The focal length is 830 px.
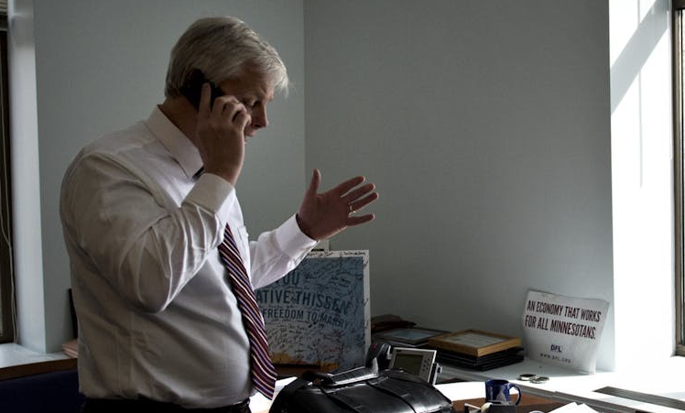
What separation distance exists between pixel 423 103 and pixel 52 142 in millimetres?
1653

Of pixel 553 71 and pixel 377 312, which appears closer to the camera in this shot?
pixel 553 71

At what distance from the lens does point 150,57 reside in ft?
13.4

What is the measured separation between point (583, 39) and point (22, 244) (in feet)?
8.87

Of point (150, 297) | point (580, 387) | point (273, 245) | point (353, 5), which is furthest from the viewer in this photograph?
point (353, 5)

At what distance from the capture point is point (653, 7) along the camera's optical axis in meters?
3.11

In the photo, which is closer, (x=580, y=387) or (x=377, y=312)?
(x=580, y=387)

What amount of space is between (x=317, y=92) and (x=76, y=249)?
2.78 meters

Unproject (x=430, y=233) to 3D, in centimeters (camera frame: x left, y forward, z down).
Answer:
(-41, 382, 13)

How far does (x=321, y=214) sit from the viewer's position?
218 centimetres

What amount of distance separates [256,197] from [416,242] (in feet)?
3.12

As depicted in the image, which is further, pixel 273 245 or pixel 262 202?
pixel 262 202

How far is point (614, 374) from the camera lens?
3057mm

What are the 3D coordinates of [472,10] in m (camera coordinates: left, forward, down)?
(-0.56, 3.50, -0.84)

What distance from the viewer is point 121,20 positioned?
3990 millimetres

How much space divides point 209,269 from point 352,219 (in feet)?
1.76

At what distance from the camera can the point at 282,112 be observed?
14.7 ft

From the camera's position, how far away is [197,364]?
1.76 metres

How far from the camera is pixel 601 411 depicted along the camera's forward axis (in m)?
2.48

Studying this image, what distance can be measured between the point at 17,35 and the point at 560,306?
8.93 ft

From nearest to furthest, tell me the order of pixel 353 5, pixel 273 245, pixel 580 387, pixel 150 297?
pixel 150 297 < pixel 273 245 < pixel 580 387 < pixel 353 5

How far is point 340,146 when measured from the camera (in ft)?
14.2

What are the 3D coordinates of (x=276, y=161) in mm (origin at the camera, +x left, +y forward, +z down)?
(343, 4451, -239)
